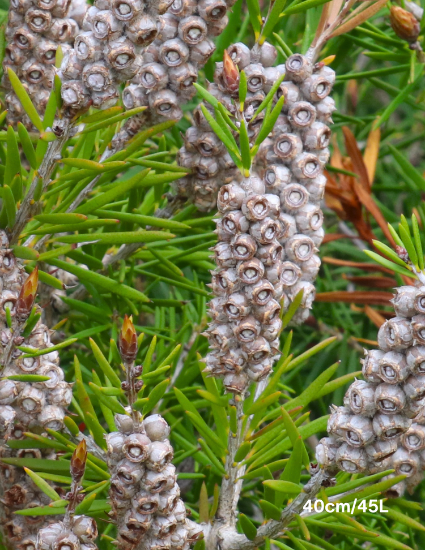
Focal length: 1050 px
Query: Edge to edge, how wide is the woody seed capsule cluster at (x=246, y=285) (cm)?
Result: Around 1 centimeter
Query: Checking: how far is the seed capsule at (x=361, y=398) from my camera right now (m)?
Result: Around 0.16 meters
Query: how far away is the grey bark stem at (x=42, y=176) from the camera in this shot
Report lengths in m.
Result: Around 0.18 meters
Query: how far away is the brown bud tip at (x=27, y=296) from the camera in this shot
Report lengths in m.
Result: Around 0.16 meters
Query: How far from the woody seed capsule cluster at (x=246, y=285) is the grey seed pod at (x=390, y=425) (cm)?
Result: Around 3 centimeters
